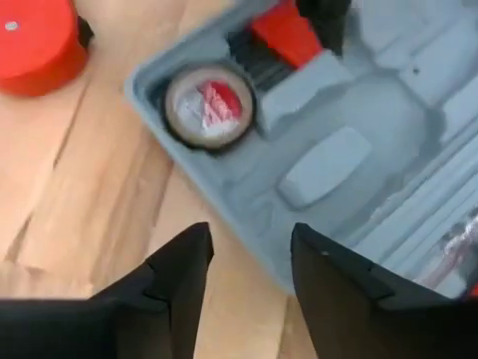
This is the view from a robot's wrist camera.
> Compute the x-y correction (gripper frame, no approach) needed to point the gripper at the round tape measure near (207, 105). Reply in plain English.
It's 0.018 m to the left and 0.037 m up.
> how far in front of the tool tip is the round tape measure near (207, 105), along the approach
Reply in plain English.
That'd be 0.062 m.
